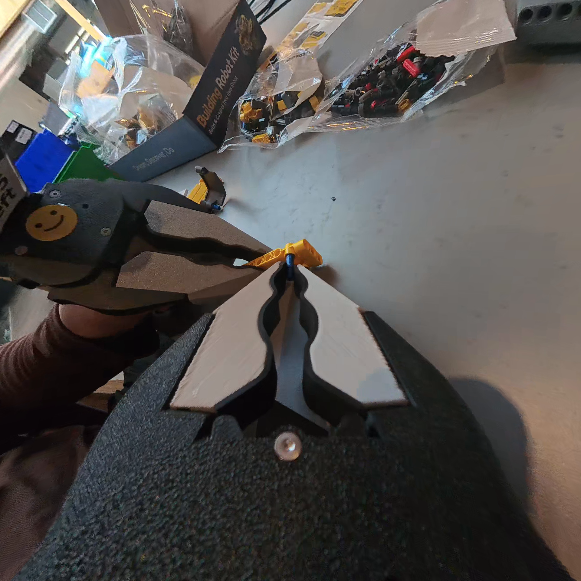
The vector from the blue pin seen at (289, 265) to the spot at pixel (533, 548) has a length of 124 mm.
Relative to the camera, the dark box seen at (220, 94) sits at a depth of 343 mm.
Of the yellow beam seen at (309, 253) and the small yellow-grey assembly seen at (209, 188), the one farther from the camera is the small yellow-grey assembly.
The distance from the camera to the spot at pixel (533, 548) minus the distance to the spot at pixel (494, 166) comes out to -83 mm.
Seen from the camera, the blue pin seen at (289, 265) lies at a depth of 142 mm.
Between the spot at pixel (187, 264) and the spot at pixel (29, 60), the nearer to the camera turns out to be the spot at pixel (187, 264).
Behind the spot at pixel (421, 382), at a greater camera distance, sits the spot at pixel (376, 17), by 174 mm.
